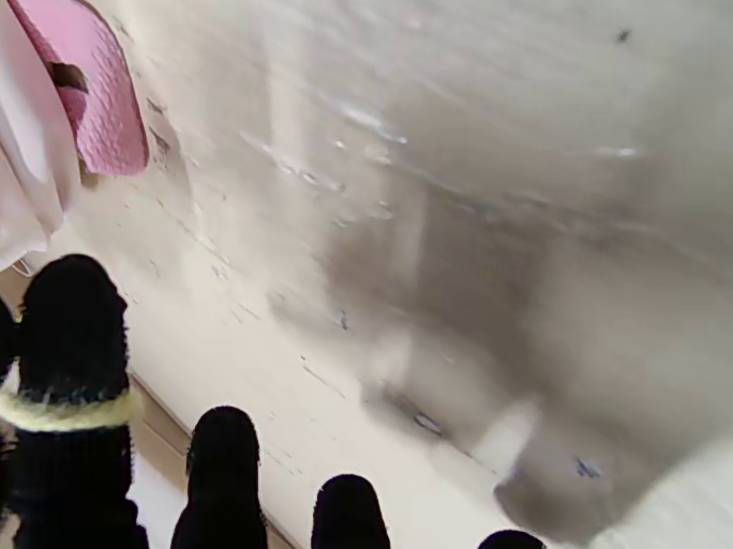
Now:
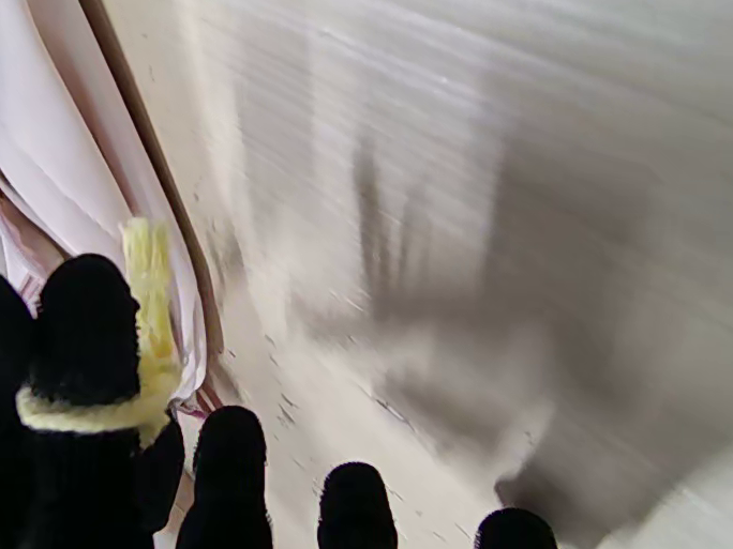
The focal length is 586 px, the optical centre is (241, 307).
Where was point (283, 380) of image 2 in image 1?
[138, 67]
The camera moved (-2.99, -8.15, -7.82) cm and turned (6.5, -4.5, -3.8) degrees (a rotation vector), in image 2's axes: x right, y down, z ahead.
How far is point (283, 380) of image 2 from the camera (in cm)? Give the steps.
Match in image 1: (138, 67)
Lens distortion: small
Without the rotation = (138, 67) rotated by (-6.5, 4.5, 3.8) degrees = (201, 139)
Disparity in y = 139 - 380 = -241 px
Pixels from centre = 139 - 307 = -168 px
Depth = (focal length * move down - pixels from centre * move ahead) / disparity = (586 * (-8.15) - (-168) * (-7.82)) / (-241) = (-4775.9 - 1313.76) / (-241) = -6089.66 / (-241) = 25.3 cm
